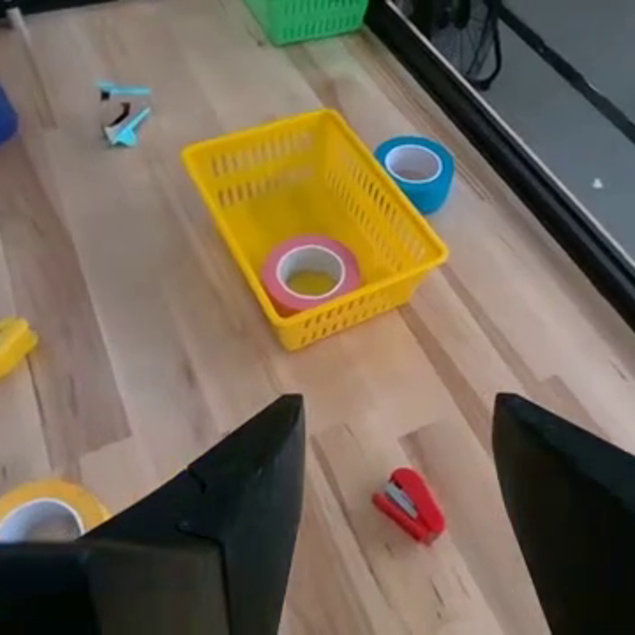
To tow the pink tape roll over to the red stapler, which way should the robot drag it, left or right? right
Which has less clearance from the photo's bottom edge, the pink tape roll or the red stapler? the red stapler
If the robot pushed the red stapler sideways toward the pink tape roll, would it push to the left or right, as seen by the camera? left
